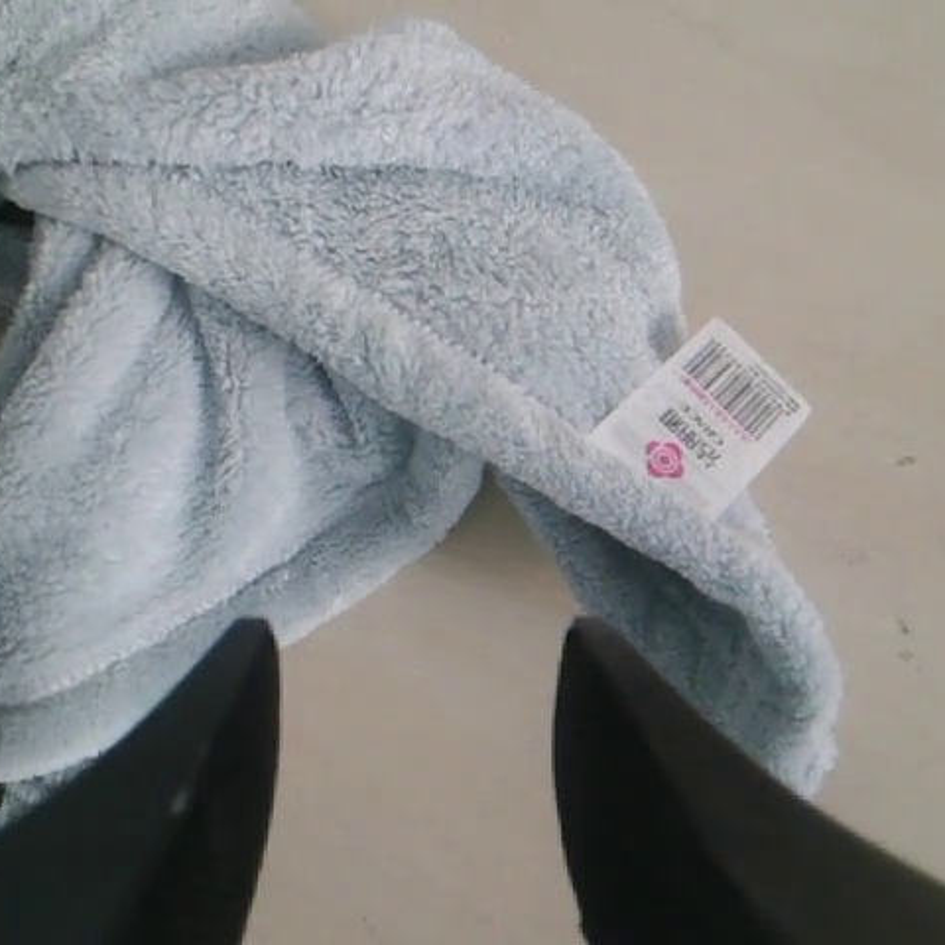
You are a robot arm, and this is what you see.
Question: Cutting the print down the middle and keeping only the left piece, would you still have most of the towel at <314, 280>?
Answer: yes

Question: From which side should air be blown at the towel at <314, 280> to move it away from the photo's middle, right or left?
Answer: right

